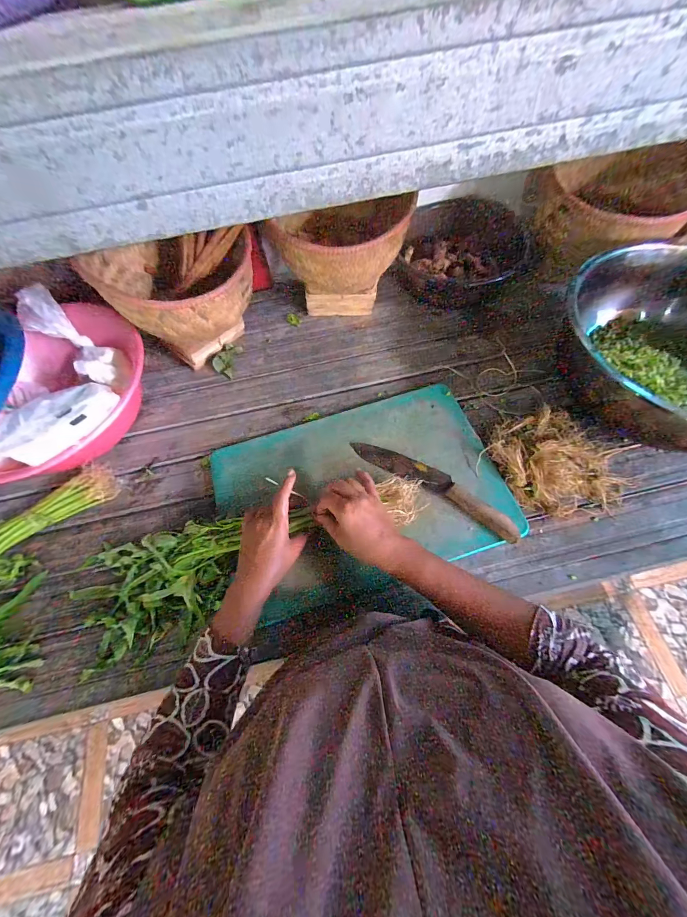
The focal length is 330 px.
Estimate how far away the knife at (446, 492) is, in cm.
51.5
